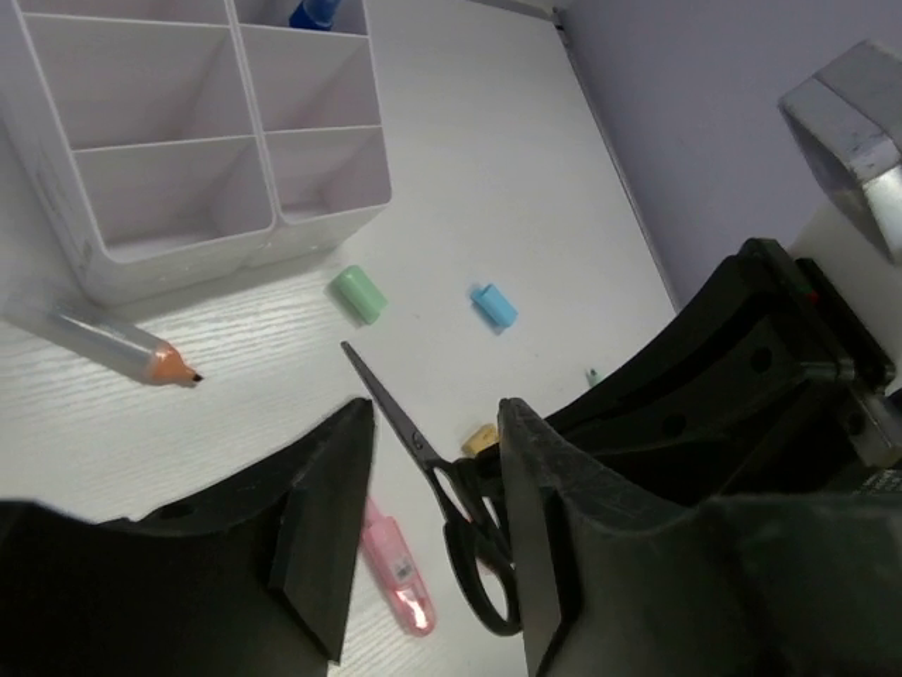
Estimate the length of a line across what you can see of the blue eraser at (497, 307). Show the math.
True span ≈ 4.3 cm
Edges: (479, 289), (512, 322)
Span in pixels = sqrt((512 - 479)^2 + (322 - 289)^2) = 47 px
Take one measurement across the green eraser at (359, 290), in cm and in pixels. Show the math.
True span ≈ 4.0 cm
Edges: (343, 273), (380, 313)
Span in pixels = sqrt((380 - 343)^2 + (313 - 273)^2) = 54 px
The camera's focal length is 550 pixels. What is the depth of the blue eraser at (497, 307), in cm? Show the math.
Distance from the camera = focal length * true span / span in pixels = 550 * 4.3 / 47 = 50.3 cm
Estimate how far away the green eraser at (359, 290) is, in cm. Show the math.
Distance from the camera = focal length * true span / span in pixels = 550 * 4.0 / 54 = 40.7 cm
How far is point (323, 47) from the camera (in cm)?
34.1
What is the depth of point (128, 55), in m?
0.273
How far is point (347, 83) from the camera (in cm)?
37.5
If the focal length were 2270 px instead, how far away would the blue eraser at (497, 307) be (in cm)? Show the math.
Distance from the camera = focal length * true span / span in pixels = 2270 * 4.3 / 47 = 207.7 cm
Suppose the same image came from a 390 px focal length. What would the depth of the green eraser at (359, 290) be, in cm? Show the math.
Distance from the camera = focal length * true span / span in pixels = 390 * 4.0 / 54 = 28.9 cm
